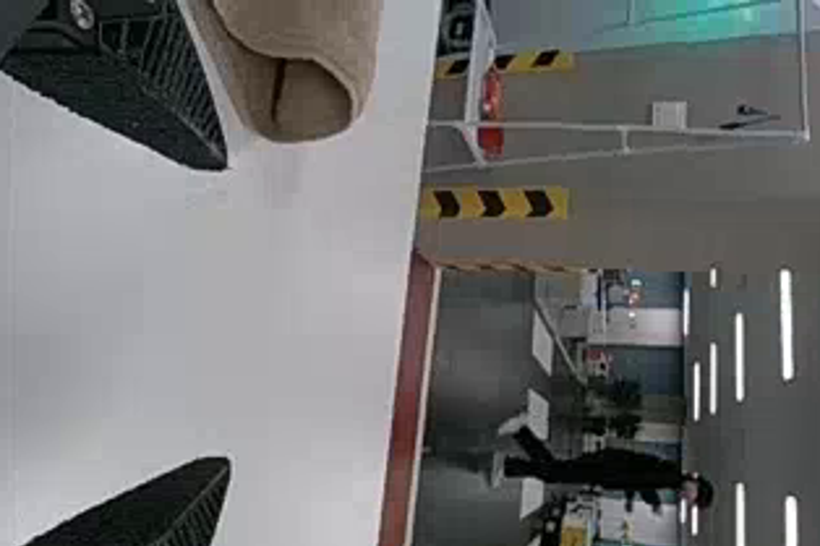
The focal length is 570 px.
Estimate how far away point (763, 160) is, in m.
2.023
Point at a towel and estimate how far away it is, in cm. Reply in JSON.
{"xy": [293, 45], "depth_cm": 30.0}
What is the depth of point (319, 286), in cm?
43.1
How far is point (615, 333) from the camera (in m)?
13.456
